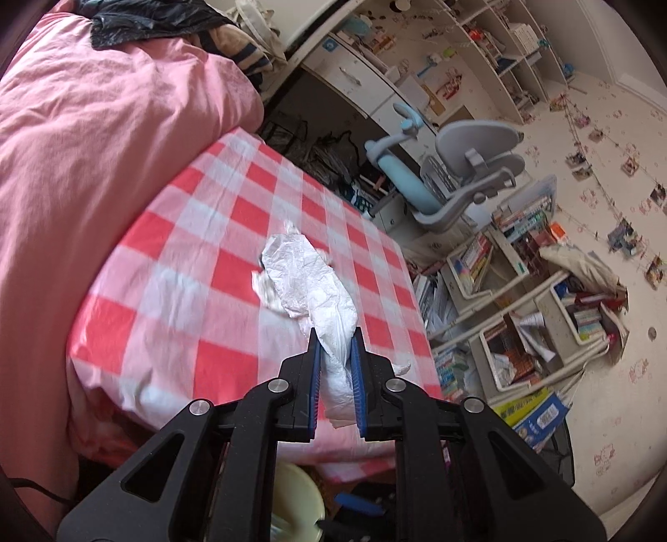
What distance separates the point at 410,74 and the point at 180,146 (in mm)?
1629

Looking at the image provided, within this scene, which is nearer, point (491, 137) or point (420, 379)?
point (420, 379)

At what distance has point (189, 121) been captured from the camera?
28.5 centimetres

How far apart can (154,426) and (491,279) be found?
4.126 ft

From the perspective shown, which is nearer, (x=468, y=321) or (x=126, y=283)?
(x=126, y=283)

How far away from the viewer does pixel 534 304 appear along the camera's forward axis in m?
0.72

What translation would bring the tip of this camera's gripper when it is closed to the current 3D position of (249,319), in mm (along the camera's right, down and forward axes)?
(-79, 12, 105)

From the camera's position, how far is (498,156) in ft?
2.37

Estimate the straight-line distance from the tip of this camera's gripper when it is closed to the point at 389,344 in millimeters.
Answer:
275

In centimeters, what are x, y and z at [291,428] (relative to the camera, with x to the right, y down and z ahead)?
(-1.2, 4.5, 6.3)

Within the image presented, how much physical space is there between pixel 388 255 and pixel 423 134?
36.39 inches

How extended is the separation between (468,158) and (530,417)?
890 mm

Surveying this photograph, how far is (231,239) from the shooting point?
0.917 feet

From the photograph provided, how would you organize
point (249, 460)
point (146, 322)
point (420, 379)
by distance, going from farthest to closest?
point (420, 379)
point (146, 322)
point (249, 460)

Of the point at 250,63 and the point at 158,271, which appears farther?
the point at 250,63

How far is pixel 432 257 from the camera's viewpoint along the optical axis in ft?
3.81

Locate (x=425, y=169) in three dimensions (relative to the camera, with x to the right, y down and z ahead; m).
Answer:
(0.330, -0.359, 0.815)

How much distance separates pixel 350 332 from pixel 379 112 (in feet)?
4.07

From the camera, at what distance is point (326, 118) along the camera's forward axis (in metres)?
1.50

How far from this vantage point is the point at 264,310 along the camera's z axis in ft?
0.84

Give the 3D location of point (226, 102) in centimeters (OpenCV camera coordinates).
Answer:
(-20.7, -33.0, 39.4)

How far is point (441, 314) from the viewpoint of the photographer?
1072 mm

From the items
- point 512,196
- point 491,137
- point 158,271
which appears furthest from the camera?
point 512,196

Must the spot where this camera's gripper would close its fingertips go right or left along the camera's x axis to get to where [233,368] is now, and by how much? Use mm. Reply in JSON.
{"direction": "left", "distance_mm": 82}

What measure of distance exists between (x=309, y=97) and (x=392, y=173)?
101.4 cm

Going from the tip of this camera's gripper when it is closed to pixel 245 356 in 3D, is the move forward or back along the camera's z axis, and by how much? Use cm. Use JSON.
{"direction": "forward", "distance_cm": 7.8}

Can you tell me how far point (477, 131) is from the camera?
0.66 meters
